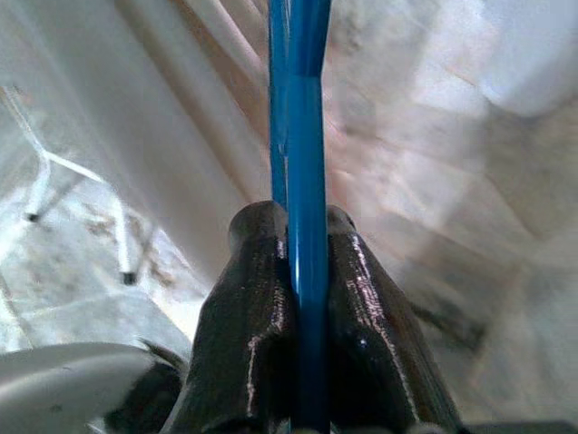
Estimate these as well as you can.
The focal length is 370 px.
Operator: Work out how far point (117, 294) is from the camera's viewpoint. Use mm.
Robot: About 901 mm.
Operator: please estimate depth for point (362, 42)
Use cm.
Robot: About 96.1 cm.
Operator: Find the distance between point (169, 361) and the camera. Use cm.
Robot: About 39.2 cm.
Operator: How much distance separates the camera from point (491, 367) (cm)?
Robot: About 59.5 cm.
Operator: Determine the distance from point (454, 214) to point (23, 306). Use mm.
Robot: About 1108 mm.
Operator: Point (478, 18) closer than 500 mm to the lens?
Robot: No.
